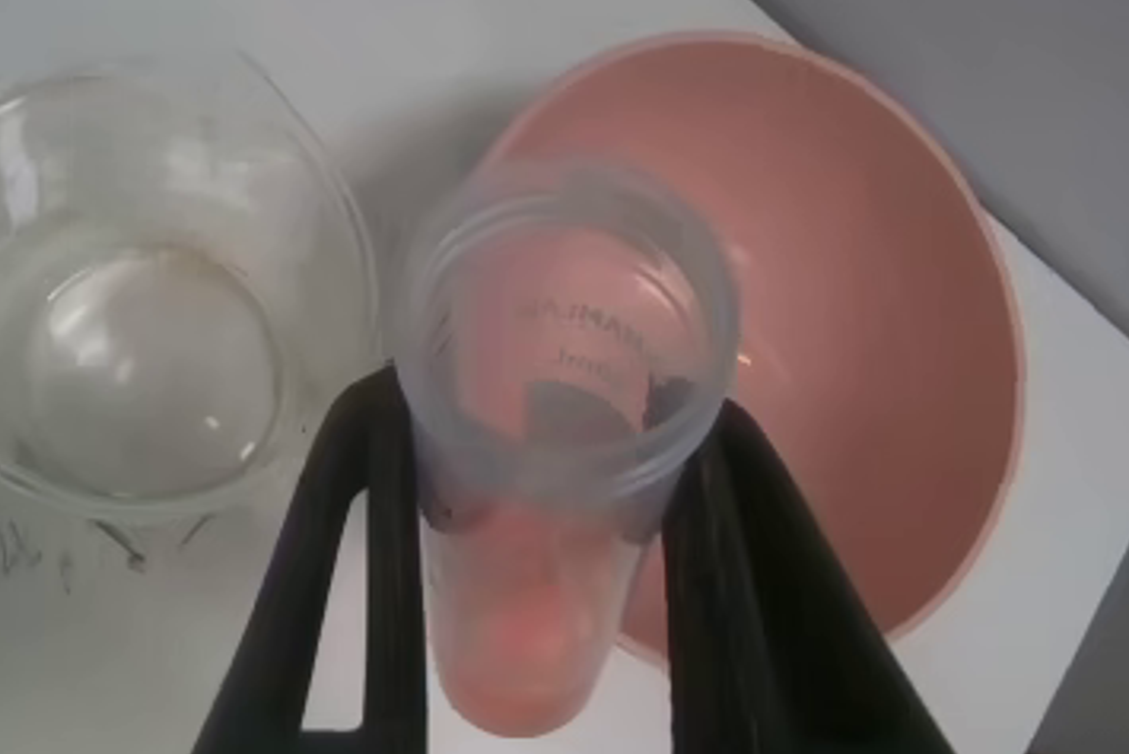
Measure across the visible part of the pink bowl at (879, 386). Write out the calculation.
Physical span ≈ 14.0 cm
Opposite edges: (624, 48), (1001, 496)
Span in pixels = √((1001 − 624)² + (496 − 48)²) = 586 px
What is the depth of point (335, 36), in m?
0.294
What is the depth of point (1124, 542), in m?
0.352
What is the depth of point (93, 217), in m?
0.269
